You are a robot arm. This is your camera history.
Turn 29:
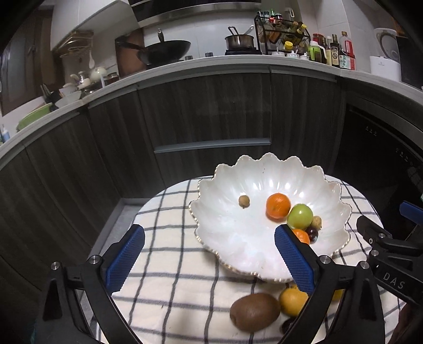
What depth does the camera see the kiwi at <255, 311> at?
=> 0.136 metres
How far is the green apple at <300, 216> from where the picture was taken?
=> 0.236 metres
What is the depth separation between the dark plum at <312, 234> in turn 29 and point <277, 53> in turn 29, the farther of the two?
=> 0.446 metres
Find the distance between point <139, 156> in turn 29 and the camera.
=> 0.833 metres
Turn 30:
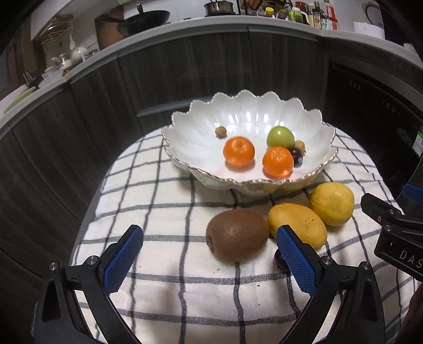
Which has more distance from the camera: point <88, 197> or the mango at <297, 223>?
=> point <88, 197>
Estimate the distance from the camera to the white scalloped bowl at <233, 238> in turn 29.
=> 0.273 metres
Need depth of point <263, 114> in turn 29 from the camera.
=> 0.658 metres
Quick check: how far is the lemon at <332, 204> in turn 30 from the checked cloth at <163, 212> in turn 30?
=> 0.218 metres
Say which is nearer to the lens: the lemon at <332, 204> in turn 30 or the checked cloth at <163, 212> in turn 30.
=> the lemon
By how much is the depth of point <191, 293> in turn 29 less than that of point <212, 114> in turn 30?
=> 0.136 metres
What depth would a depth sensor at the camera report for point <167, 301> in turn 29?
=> 0.190 metres
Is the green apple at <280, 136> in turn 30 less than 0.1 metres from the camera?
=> nope
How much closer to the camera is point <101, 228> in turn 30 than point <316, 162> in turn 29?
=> 0.559 metres
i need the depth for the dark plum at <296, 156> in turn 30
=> 0.223 metres
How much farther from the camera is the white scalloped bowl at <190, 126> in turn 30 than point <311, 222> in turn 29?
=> 0.070 metres
